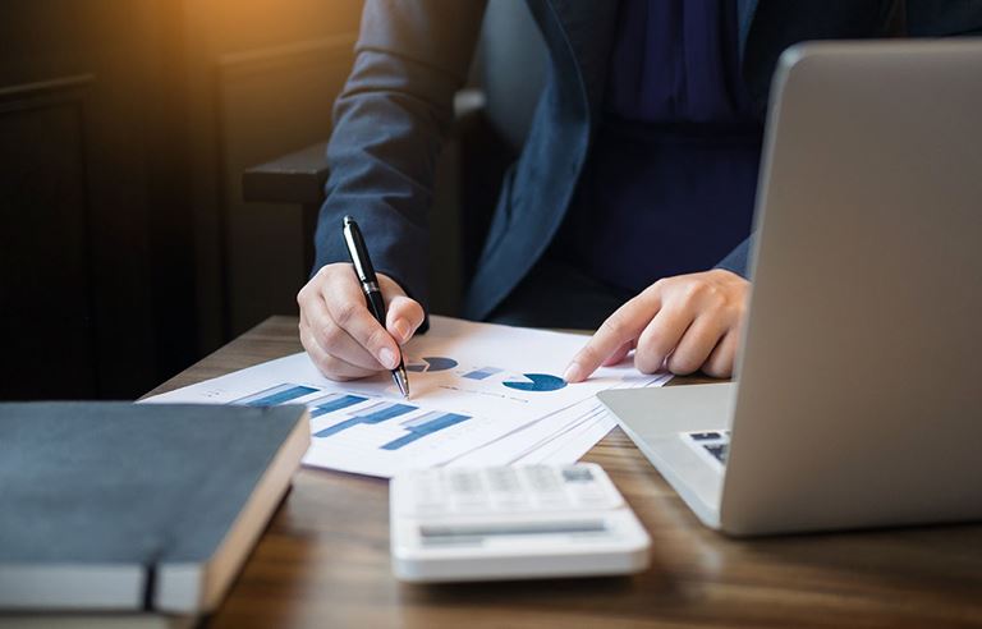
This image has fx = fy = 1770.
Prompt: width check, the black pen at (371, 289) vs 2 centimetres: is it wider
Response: Nope

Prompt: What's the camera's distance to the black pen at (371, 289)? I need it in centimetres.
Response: Approximately 114.8 centimetres.

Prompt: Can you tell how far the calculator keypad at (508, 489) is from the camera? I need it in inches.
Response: Roughly 33.6 inches.

